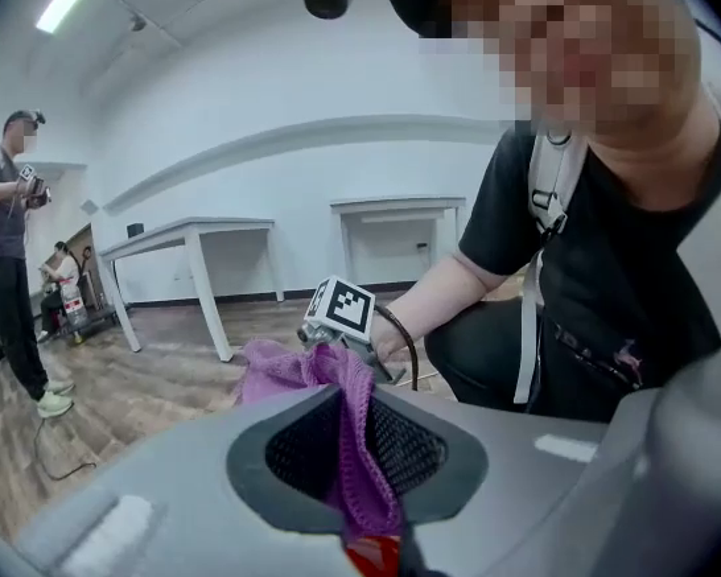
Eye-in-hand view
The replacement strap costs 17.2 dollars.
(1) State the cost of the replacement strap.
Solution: The replacement strap costs 17.2 dollars.
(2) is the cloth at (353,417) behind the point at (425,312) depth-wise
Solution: Nope
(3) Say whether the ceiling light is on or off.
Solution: The ceiling light is on.
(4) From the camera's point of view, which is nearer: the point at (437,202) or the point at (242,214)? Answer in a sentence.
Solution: The point at (437,202) sits closer.
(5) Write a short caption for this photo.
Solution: Crouching person beside a purple cloth
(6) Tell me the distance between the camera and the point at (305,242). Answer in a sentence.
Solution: The depth is 1.65 metres.
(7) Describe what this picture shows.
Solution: In a white-walled room with tables and a wood-look floor, a person in a black T-shirt crouches by a purple cloth at the gripper, while other people are in the background.
